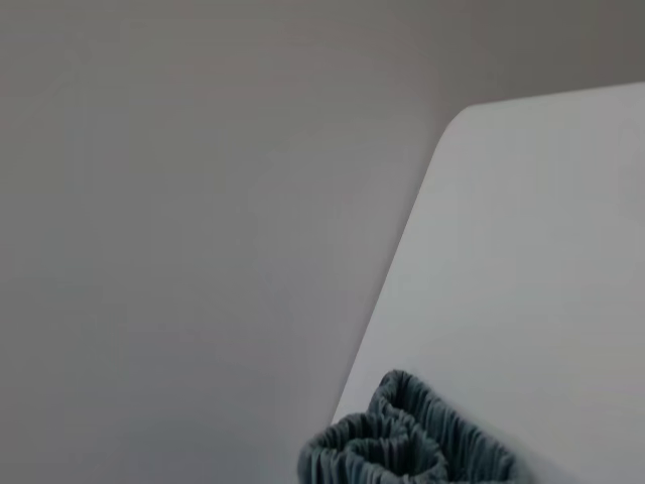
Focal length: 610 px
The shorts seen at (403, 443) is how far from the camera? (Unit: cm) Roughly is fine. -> approx. 28 centimeters
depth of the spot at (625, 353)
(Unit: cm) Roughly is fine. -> approx. 22 centimeters
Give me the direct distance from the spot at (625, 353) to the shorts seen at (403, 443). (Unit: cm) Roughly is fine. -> approx. 11 centimeters
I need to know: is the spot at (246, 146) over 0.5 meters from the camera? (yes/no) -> no
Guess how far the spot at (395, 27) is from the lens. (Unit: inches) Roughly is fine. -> approx. 16 inches
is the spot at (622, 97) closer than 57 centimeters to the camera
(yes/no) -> yes
